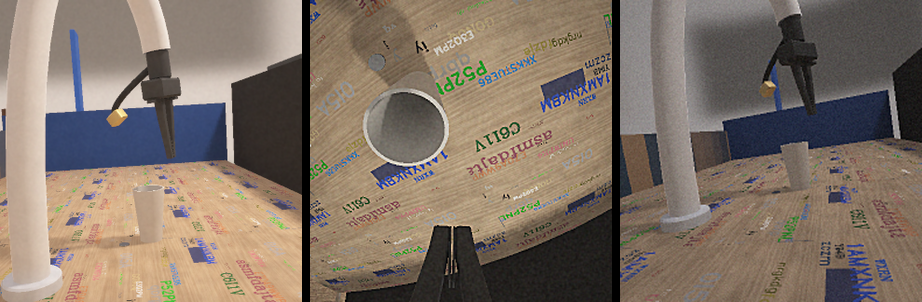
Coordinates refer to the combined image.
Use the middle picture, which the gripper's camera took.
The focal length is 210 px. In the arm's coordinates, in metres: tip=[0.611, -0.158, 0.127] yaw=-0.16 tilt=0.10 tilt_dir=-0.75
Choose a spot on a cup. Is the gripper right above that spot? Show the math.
Cup: pixel (407, 121)
Spot straight below the gripper: (444, 120)
Gap right in the image ~ -0.040 m
Gap up in the image ~ 0.020 m
Image right, in the arm's axes = (cos(yaw), sin(yaw)) = (cos(-0.16), sin(-0.16)) = (0.987, -0.159)
Image up, in the arm's axes = (-sin(yaw), cos(yaw)) = (0.159, 0.987)
Move = gap right * image right + gap up * image up = -0.040 * (0.987, -0.159) + 0.020 * (0.159, 0.987) = (-0.036, 0.026) m
Target = tip + move = (0.611, -0.158) + (-0.036, 0.026) = (0.575, -0.132) m
Distance to move = sqrt((-0.036)**2 + 0.026**2) = 0.044 m
Lined up (within 0.02 m)? 0.044 >= 0.02, so no
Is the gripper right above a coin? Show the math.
Coin: pixel (377, 62)
Spot straight below the gripper: (444, 120)
Gap right in the image ~ -0.078 m
Gap up in the image ~ 0.080 m
Image right, in the arm's axes = (cos(yaw), sin(yaw)) = (cos(-0.16), sin(-0.16)) = (0.987, -0.159)
Image up, in the arm's axes = (-sin(yaw), cos(yaw)) = (0.159, 0.987)
Move = gap right * image right + gap up * image up = -0.078 * (0.987, -0.159) + 0.080 * (0.159, 0.987) = (-0.064, 0.091) m
Target = tip + move = (0.611, -0.158) + (-0.064, 0.091) = (0.547, -0.067) m
Distance to move = sqrt((-0.064)**2 + 0.091**2) = 0.111 m
Lined up (within 0.02 m)? 0.111 >= 0.02, so no
